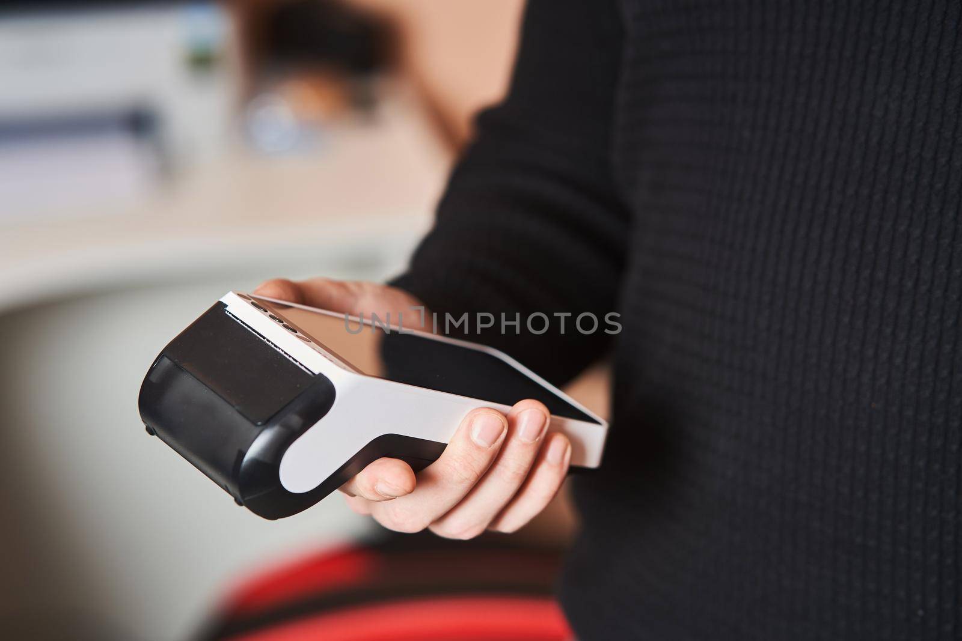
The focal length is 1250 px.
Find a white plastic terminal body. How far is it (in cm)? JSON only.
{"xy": [388, 408], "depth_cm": 49.1}
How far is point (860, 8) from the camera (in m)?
0.547
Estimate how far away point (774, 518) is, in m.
0.591
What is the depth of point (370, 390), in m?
0.483
